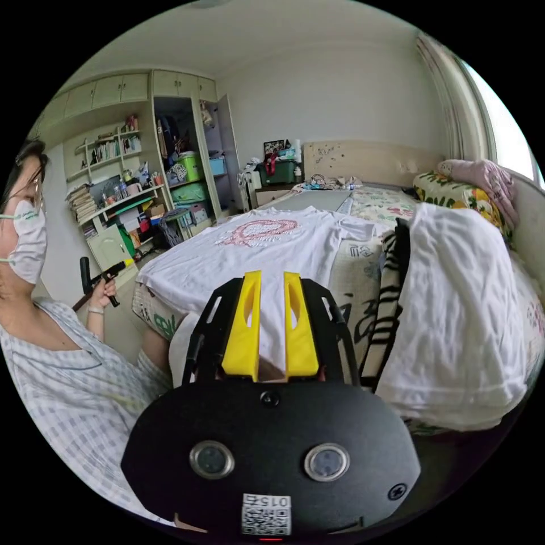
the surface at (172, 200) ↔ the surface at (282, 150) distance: 1.8 metres.
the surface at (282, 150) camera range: 1.9 metres.
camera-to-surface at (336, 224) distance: 0.6 metres.
